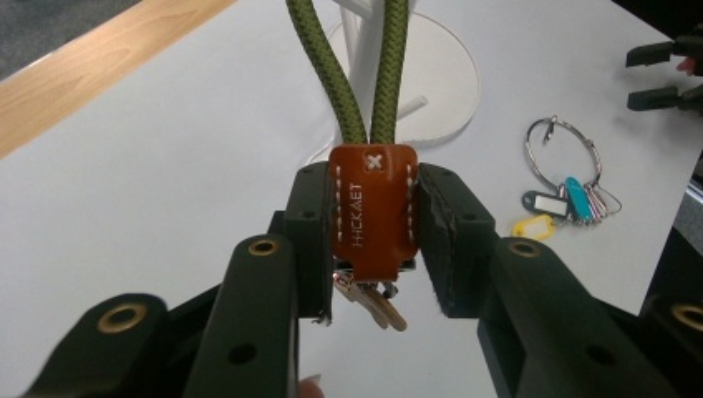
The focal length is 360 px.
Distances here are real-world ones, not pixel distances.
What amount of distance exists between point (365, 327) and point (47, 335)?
227mm

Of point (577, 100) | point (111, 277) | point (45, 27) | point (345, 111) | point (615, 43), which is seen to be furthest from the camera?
point (45, 27)

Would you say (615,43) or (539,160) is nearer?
(539,160)

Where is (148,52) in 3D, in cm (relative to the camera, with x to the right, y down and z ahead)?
(-20.7, -15.0, 36.3)

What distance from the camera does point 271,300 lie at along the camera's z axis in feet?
0.199

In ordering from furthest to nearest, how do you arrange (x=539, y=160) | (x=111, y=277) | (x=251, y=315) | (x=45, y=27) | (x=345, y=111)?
(x=45, y=27), (x=539, y=160), (x=111, y=277), (x=345, y=111), (x=251, y=315)

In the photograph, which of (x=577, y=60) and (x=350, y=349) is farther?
(x=577, y=60)

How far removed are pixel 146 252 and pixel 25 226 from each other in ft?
0.297

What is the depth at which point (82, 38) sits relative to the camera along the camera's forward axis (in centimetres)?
35.8

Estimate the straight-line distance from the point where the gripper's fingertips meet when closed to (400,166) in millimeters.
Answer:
13

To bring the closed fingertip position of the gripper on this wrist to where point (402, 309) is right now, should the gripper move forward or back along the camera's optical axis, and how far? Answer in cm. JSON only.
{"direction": "forward", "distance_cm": 18.9}

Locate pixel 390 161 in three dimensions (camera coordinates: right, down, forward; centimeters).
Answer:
(1.1, -1.0, 9.9)

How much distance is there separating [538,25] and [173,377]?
524mm

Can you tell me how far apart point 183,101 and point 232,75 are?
0.174 feet

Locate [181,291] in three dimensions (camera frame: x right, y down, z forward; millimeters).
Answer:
(-130, 70, 273)

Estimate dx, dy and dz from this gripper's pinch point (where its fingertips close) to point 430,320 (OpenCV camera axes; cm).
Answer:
(6.0, 10.5, 19.0)

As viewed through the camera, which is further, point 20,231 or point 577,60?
point 577,60

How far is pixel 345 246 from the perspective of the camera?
10.0cm

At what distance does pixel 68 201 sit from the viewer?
0.925 feet

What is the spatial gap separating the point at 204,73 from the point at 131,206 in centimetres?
14.1

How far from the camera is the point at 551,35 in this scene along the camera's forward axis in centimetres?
44.1

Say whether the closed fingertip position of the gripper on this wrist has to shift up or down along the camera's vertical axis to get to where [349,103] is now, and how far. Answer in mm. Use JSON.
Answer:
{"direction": "up", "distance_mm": 24}

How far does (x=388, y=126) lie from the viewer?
10.8cm

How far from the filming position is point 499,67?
16.06 inches

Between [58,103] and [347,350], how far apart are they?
342mm

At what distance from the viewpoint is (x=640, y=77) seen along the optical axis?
0.445m

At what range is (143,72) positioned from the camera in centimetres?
33.2
